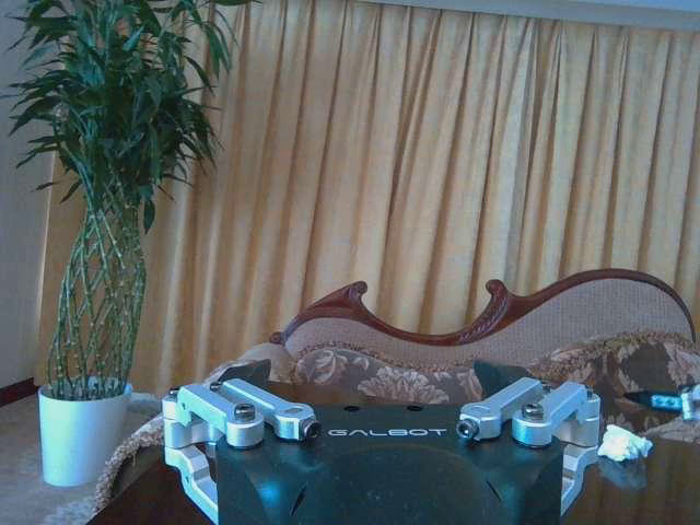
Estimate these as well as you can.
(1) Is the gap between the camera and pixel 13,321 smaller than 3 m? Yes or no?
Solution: yes
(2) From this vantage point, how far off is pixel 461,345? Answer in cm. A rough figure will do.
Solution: 176 cm
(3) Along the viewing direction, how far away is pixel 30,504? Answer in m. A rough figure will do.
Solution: 1.51 m
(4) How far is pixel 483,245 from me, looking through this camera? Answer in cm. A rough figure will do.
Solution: 227 cm
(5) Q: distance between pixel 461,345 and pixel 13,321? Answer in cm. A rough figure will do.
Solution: 228 cm
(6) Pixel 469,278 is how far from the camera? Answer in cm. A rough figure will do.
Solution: 227 cm
